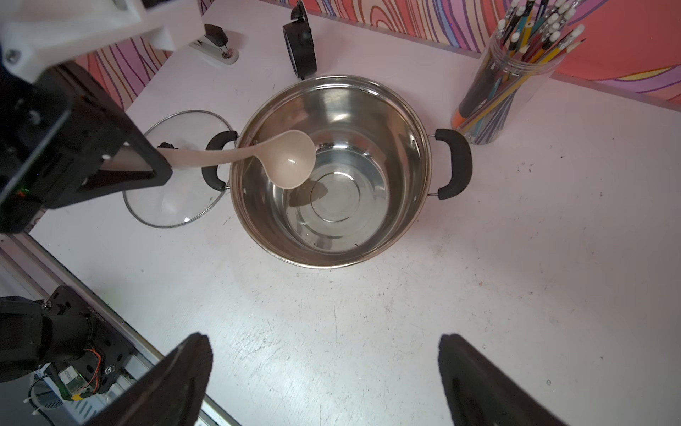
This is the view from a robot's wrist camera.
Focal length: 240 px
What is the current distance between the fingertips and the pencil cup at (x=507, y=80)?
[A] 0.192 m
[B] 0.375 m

B

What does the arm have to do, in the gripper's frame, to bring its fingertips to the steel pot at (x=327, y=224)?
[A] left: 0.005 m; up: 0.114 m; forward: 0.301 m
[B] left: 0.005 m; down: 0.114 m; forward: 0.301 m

B

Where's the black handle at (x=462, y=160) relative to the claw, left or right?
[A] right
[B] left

A

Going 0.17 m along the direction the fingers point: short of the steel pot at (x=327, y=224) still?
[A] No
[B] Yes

B

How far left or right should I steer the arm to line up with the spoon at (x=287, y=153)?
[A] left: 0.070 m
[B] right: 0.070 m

A

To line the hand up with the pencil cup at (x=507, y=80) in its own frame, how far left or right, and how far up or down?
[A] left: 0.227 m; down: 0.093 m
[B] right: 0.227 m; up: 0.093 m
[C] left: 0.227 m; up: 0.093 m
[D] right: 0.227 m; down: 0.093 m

B

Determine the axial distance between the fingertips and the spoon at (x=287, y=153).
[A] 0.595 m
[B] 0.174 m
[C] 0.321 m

C

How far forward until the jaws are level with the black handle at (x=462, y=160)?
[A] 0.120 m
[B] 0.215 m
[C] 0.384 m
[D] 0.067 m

B

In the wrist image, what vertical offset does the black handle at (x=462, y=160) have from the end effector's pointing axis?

Up: 0.014 m

